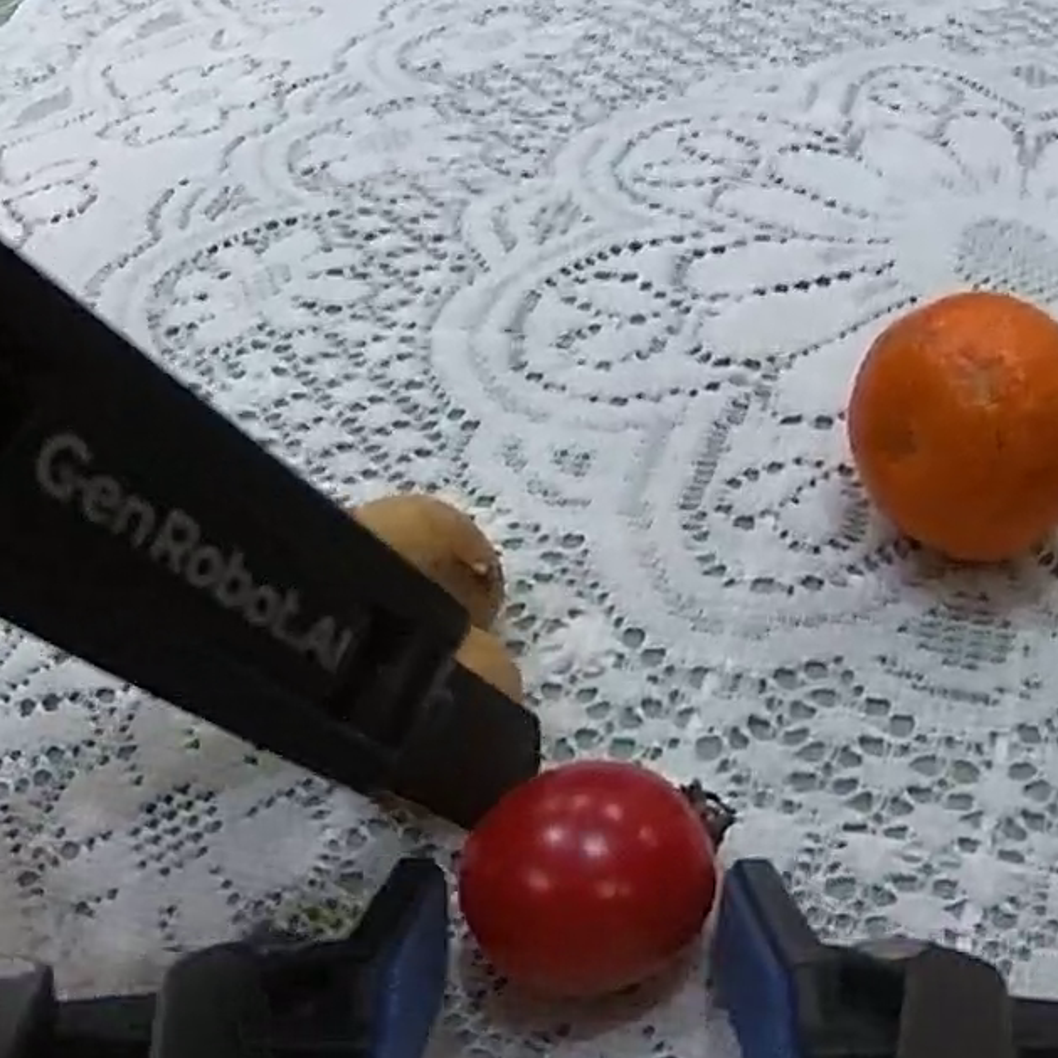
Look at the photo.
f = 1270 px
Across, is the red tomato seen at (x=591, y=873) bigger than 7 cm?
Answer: no
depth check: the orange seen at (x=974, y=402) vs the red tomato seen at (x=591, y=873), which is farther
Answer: the orange
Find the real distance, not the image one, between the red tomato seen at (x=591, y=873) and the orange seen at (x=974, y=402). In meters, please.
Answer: 0.098 m
